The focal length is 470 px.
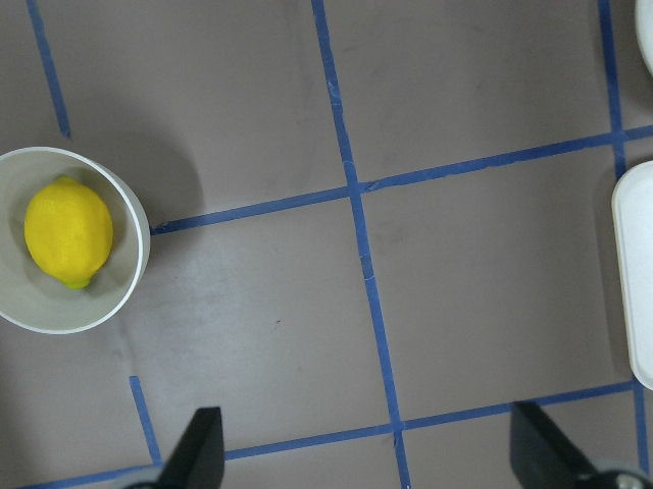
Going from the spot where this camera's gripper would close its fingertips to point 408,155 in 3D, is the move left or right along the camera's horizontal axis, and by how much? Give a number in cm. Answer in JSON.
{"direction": "right", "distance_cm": 6.0}

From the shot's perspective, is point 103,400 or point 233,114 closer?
point 233,114

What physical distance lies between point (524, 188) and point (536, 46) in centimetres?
12.2

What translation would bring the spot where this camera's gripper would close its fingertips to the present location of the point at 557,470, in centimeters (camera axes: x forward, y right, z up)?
(-4.5, 4.4, 0.3)

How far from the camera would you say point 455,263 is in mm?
441

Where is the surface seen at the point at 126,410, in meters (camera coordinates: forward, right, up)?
(0.476, -0.204, -0.167)

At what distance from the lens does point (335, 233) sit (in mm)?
438

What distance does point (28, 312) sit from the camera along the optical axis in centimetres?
39.8

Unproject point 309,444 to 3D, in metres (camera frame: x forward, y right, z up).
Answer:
(0.478, -0.019, -0.202)

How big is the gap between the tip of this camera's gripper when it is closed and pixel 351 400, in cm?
32.3

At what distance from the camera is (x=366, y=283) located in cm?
44.6

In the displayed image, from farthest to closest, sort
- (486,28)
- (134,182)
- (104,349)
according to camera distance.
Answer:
(104,349) → (134,182) → (486,28)

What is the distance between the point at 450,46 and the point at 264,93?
16.5cm

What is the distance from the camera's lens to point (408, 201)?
1.416 feet

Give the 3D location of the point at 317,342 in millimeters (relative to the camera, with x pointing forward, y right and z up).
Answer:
(458, -10, -95)

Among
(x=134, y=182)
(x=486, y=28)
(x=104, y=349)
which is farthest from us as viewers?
(x=104, y=349)

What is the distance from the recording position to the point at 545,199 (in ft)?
1.405

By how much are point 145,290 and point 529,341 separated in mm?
369

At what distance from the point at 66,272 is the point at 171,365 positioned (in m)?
0.135

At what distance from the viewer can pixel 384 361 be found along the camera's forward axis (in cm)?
46.0

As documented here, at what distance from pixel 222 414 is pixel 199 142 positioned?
26.6 centimetres

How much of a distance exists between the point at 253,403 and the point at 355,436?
0.107 meters

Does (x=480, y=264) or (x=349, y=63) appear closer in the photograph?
(x=349, y=63)

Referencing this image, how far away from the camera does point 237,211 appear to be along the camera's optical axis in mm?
437

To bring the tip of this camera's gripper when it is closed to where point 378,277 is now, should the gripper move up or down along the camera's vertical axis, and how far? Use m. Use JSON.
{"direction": "up", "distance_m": 0.027}

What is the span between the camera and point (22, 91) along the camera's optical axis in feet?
1.386

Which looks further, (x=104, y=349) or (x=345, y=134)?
(x=104, y=349)
